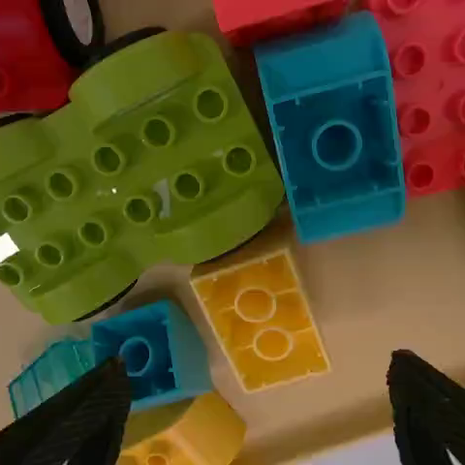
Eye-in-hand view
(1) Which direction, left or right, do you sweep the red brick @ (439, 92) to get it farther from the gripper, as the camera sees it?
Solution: right
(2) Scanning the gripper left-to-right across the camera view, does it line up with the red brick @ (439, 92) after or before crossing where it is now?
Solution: after
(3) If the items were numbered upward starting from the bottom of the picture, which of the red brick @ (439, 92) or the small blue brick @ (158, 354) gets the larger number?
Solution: the red brick
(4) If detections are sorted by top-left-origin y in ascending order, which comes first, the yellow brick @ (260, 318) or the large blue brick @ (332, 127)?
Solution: the large blue brick
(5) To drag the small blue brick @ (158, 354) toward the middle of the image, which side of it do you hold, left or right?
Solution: right
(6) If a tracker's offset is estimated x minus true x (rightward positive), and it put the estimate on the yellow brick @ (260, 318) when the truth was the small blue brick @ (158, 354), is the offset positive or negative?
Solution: positive
